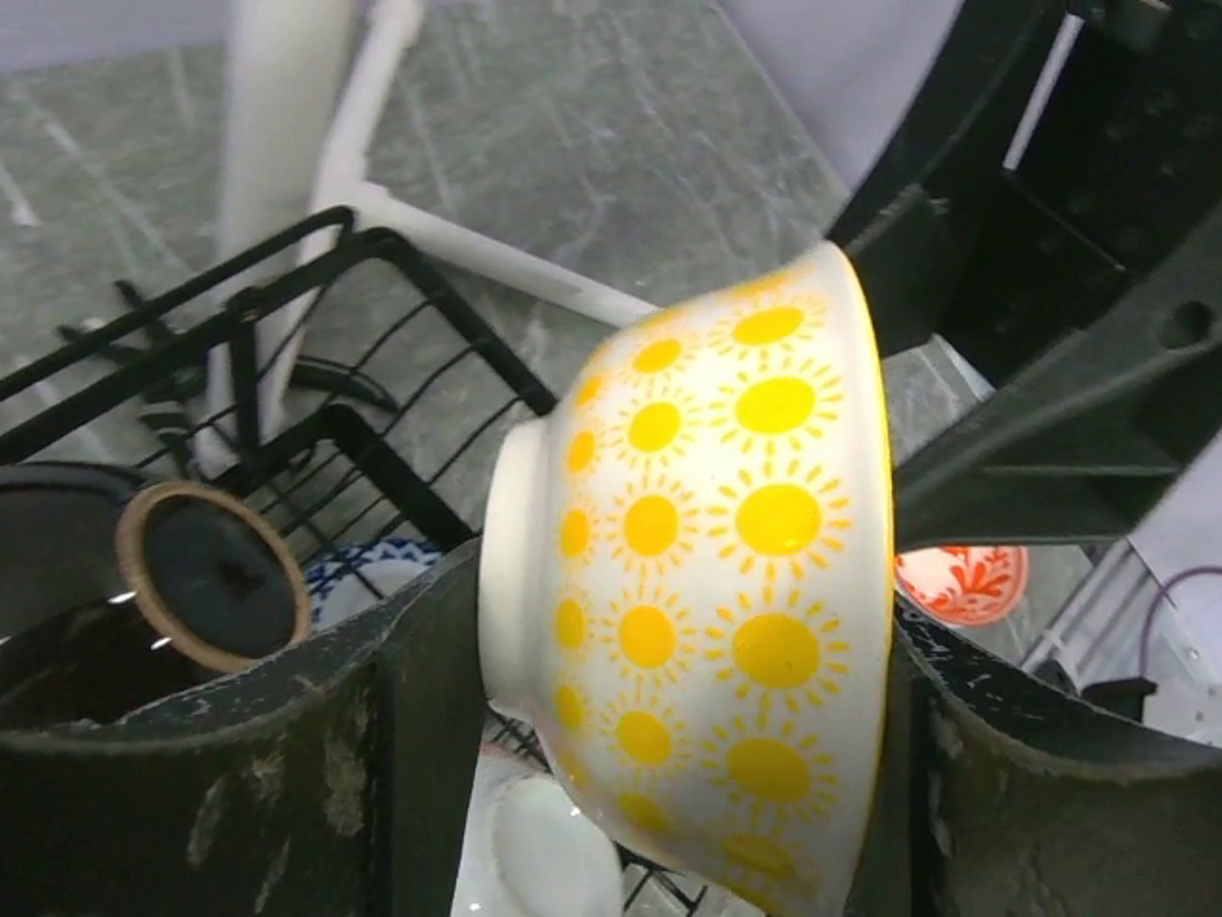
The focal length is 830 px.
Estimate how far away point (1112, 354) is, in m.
0.152
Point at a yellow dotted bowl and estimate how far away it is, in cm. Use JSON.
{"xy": [686, 543], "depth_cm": 10.6}
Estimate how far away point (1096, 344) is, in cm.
15.4
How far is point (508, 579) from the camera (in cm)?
12.2
